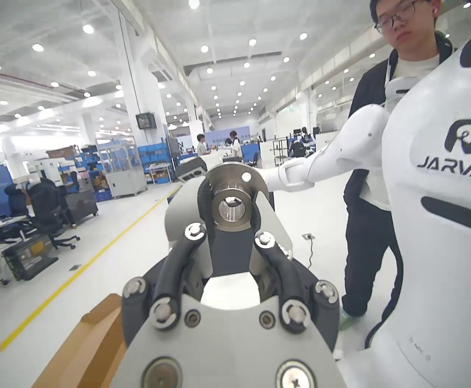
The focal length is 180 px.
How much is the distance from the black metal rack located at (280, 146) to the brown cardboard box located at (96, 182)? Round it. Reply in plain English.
Measured in 3D, the distance from the black metal rack located at (280, 146) to the brown cardboard box located at (96, 182) is 621 centimetres.
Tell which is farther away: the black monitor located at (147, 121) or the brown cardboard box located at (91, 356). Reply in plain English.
Of the two, the black monitor located at (147, 121) and the brown cardboard box located at (91, 356), the farther is the black monitor.
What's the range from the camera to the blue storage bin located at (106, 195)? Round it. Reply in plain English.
The distance between the lens and the blue storage bin located at (106, 195) is 551 centimetres.
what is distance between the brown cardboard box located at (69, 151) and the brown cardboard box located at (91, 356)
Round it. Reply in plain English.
From the brown cardboard box located at (69, 151) to the brown cardboard box located at (91, 356) it is 662 centimetres.
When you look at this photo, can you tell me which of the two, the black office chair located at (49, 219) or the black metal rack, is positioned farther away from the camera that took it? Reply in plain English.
In this photo, of the black office chair located at (49, 219) and the black metal rack, the more distant one is the black metal rack.
